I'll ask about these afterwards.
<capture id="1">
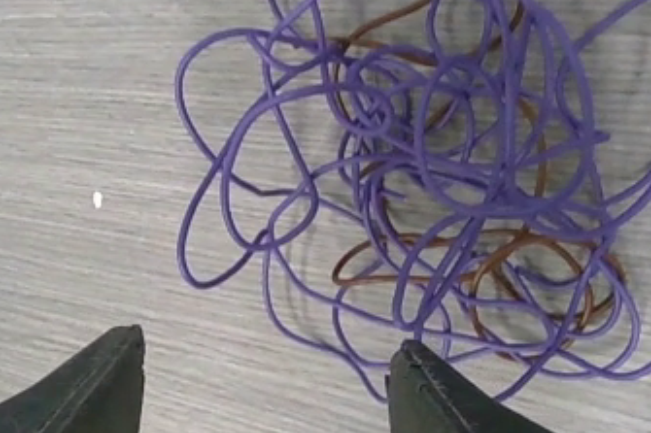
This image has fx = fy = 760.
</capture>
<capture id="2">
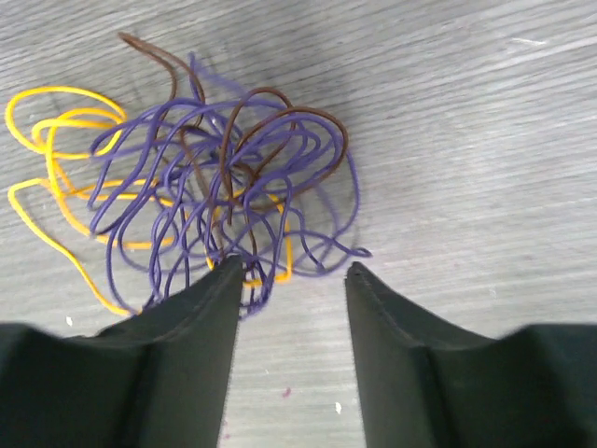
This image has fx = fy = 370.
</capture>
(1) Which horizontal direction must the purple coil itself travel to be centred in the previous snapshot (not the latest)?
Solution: Left
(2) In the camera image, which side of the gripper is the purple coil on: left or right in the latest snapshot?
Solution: Left
